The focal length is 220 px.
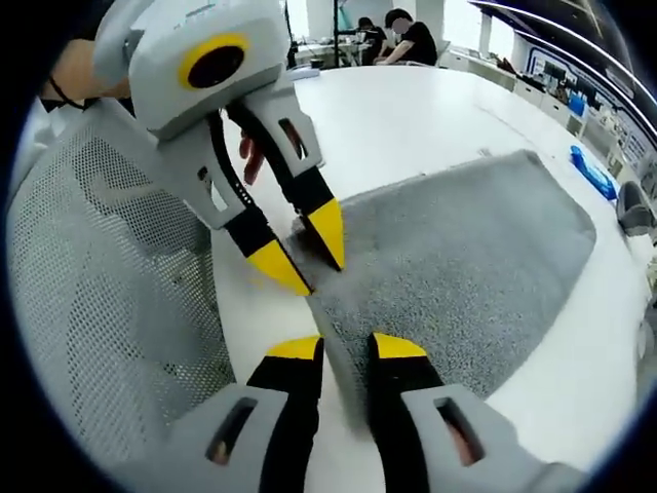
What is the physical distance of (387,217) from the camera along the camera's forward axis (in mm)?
173

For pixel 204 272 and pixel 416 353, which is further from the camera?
pixel 204 272

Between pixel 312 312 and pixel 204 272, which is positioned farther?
pixel 204 272

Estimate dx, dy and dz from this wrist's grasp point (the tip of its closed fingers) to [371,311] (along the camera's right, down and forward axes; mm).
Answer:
(9, -9, 5)

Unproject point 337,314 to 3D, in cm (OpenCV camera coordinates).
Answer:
(-0.2, 4.9, 13.4)

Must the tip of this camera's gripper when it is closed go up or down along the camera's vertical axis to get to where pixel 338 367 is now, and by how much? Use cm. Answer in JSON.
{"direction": "down", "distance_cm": 2.2}

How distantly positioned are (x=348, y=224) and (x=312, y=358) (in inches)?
4.42

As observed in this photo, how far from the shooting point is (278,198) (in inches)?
8.11

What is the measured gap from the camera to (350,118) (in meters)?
0.306

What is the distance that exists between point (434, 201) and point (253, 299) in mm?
171

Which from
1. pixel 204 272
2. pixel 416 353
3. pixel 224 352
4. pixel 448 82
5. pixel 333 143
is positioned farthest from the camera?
pixel 448 82

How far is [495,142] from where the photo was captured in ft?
0.881

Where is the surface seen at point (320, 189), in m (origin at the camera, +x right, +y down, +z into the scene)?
(-0.012, -0.030, 0.128)

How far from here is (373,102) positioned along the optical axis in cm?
35.2

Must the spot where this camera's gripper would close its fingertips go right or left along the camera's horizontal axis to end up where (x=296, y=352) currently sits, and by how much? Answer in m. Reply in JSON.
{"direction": "left", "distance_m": 0.031}

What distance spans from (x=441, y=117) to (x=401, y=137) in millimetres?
134

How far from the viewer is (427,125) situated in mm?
289

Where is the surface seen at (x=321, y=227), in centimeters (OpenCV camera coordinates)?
(-1.1, -0.8, 13.3)

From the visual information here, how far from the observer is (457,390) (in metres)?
0.052

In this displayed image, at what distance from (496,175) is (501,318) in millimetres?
171

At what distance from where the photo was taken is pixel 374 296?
138 millimetres

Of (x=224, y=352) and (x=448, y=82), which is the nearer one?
(x=224, y=352)

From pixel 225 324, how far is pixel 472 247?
0.199 m

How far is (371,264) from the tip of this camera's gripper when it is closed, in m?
0.046

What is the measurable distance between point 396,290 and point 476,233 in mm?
88

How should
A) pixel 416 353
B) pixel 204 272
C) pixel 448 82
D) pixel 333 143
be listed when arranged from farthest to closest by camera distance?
pixel 448 82 → pixel 333 143 → pixel 204 272 → pixel 416 353

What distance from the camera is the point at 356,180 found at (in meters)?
0.214
